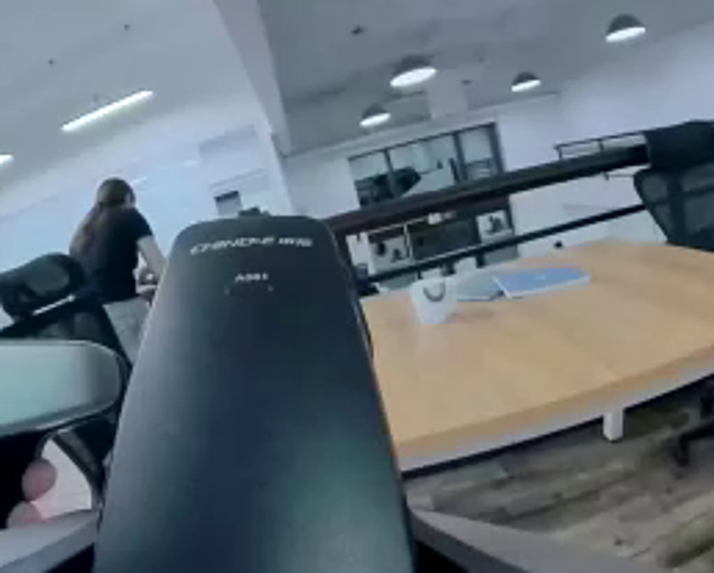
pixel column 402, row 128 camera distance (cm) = 695.1
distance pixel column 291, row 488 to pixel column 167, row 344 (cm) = 4.7
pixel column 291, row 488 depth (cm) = 8.0
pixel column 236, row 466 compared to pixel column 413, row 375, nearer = pixel column 236, row 466
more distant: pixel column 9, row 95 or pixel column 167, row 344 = pixel column 9, row 95
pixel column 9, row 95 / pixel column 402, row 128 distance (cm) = 585.6
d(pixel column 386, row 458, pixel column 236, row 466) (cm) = 3.3
